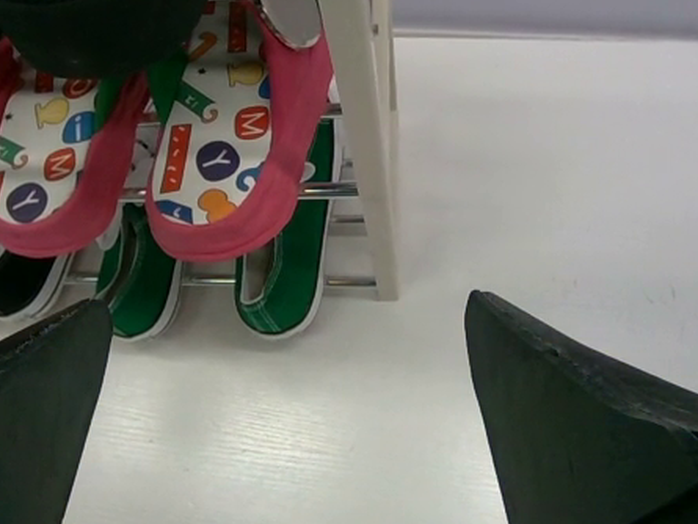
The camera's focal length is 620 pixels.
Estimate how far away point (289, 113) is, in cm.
34.8
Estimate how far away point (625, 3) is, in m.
0.568
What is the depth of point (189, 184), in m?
0.335
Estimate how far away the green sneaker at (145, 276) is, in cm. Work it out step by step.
Actual span ~ 6.5 cm
Endpoints: (103, 264), (180, 286)
Span in the image = sqrt((180 - 103)**2 + (286 - 264)**2) = 80 px
Distance = focal length * actual span / span in the image = 620 * 6.5 / 80 = 50.4 cm
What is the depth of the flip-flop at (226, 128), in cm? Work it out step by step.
Actual span ~ 8.8 cm
Endpoints: (163, 128), (316, 128)
Span in the image = 316 - 163 = 153 px
Distance = focal length * actual span / span in the image = 620 * 8.8 / 153 = 35.7 cm
